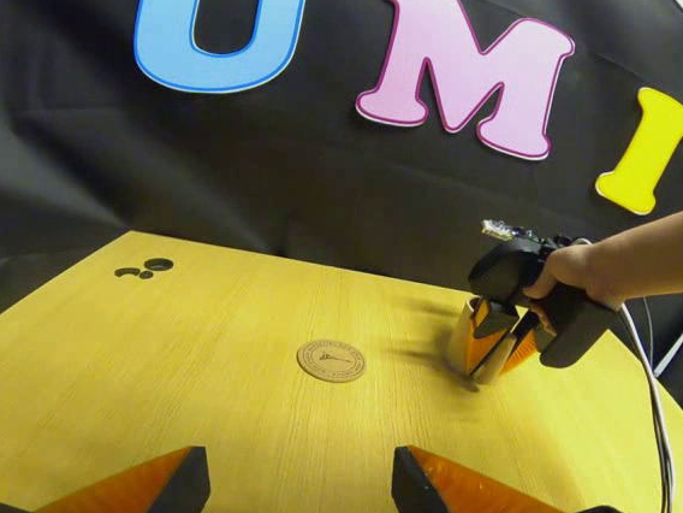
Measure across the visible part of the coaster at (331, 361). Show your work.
Real size ≈ 9.0 cm
Edges: (297, 361), (366, 361)
Size in pixels = 366 − 297 = 69 px
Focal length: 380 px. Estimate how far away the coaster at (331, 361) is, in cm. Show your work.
Depth = focal length × real size / size in pixels = 380 × 9.0 / 69 = 49.6 cm
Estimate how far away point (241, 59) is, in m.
0.50
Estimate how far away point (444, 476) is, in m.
0.12
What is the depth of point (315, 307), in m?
0.60
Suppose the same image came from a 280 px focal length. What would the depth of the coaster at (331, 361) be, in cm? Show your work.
Depth = focal length × real size / size in pixels = 280 × 9.0 / 69 = 36.5 cm
